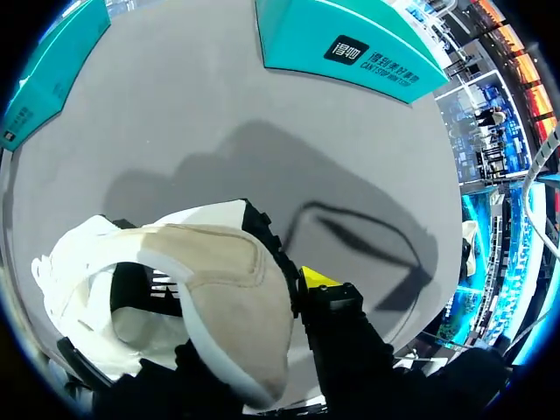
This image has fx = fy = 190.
**Question:** I need to know which of the spot at 400,219 and the spot at 255,94 is farther from the camera.
**Answer:** the spot at 400,219

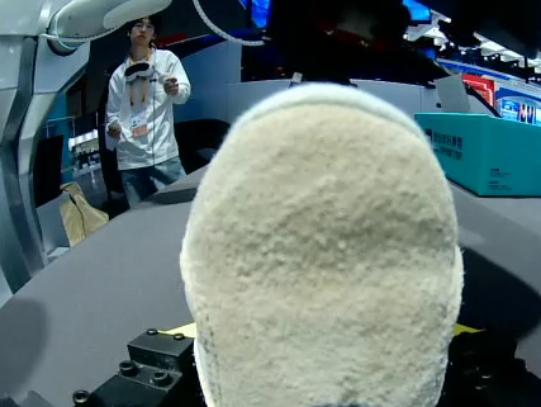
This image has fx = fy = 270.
**Question:** I need to know which of the spot at 508,345 and the spot at 530,287 is farther from the camera.
**Answer:** the spot at 530,287

